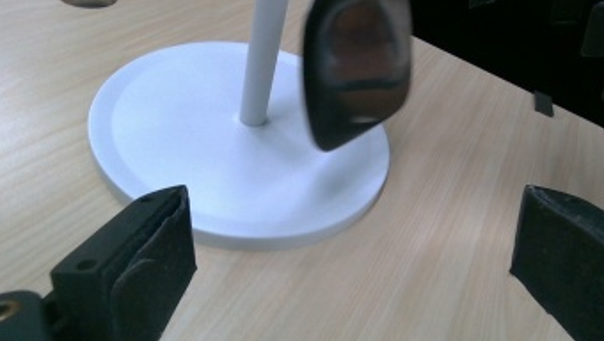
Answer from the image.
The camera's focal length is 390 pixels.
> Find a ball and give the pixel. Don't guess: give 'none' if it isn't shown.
none
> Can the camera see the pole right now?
Yes
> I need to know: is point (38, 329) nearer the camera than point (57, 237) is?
Yes
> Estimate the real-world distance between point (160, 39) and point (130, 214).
Around 30.4 cm
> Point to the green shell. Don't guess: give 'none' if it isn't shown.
none
